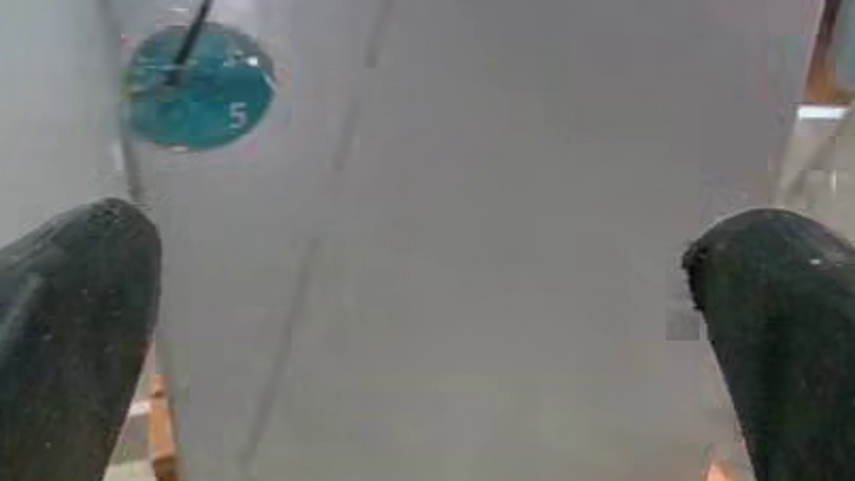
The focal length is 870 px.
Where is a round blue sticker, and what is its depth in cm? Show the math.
Position in the image: (200, 88)
Edges: (127, 94), (273, 78)
Size in pixels = √((273 − 127)² + (94 − 78)²) = 147 px
Real size ≈ 7.4 cm
Distance = focal length × real size / size in pixels = 870 × 7.4 / 147 = 43.8 cm
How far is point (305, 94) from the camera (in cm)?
46.2
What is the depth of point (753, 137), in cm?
57.6
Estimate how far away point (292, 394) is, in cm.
55.4
